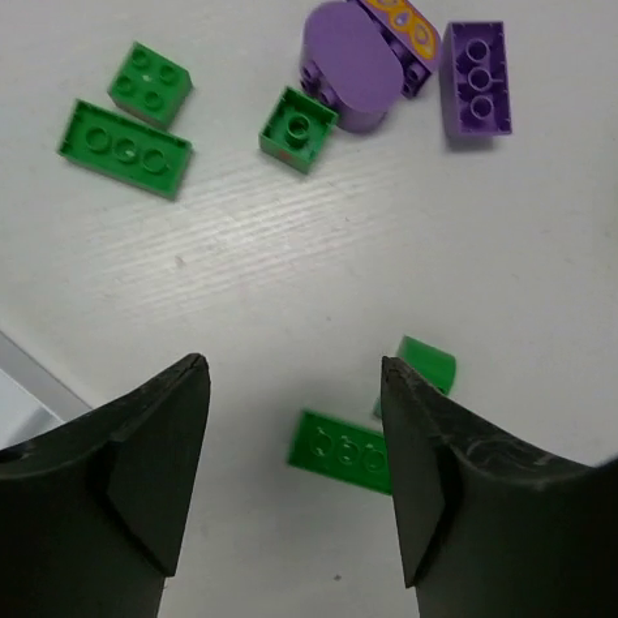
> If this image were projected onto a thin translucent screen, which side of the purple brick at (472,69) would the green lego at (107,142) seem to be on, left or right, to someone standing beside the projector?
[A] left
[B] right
A
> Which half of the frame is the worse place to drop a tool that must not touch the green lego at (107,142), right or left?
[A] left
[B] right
A
